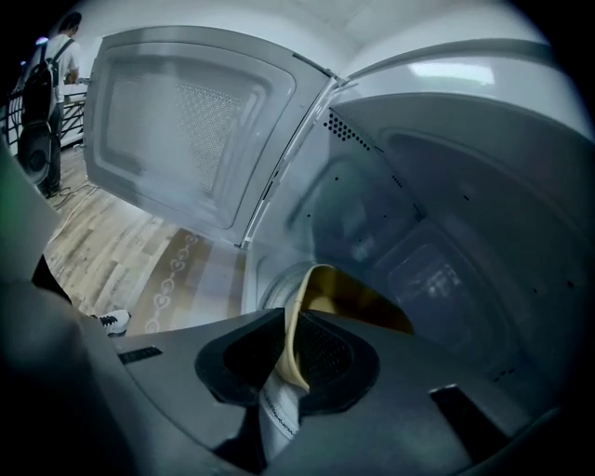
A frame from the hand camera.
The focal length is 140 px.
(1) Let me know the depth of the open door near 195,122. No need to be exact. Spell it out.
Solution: Ten centimetres.
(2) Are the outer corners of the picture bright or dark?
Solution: Dark
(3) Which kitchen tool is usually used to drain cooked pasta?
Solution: A colander
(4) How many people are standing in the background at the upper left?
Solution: There is one person standing there.
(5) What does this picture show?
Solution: A wide-angle view from a gripper holding a yellow and white item inside an open microwave-like appliance, with a wood-look floor and a person in the background.
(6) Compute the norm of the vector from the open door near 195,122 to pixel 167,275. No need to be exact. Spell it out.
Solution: Nineteen centimetres.
